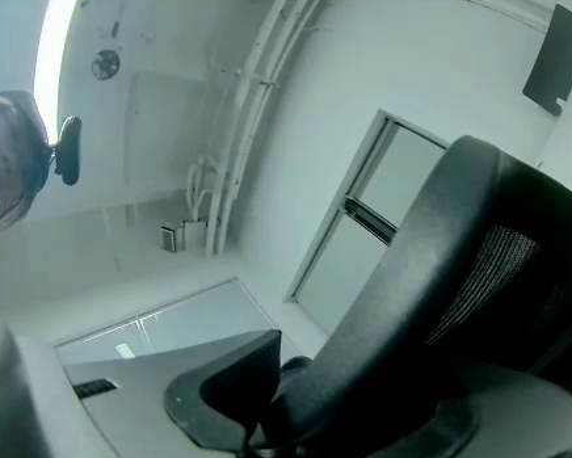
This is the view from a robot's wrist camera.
Input: please estimate depth for the spot at (209,223)
Tell me briefly.
Output: Depth: 2.23 m.
Input: Depth to the spot at (420,147), please. Tell me briefly.
Output: The depth is 1.14 m.
Input: Is it the spot at (249,324) or the spot at (349,256) that's closer to the camera? Tell me briefly.
Output: I'd say the spot at (349,256).
Input: What's the z-distance of the spot at (290,141) from the camera? Tell me briefly.
Output: Depth: 1.76 m.
Input: Please report the distance between the lens and the spot at (196,265). Tell me briefly.
Output: 2.36 m.
Input: Please report the distance between the lens and the spot at (335,192). Tell me briefly.
Output: It's roughly 1.51 m from the lens.
Input: I'd like to know the distance between the spot at (249,324) and the spot at (209,223). Tell me briefly.
Output: Best guess: 1.18 m.
Input: Q: distance between the spot at (420,147) and the spot at (290,141)? Tell me briefly.
Output: My estimate is 1.11 m.
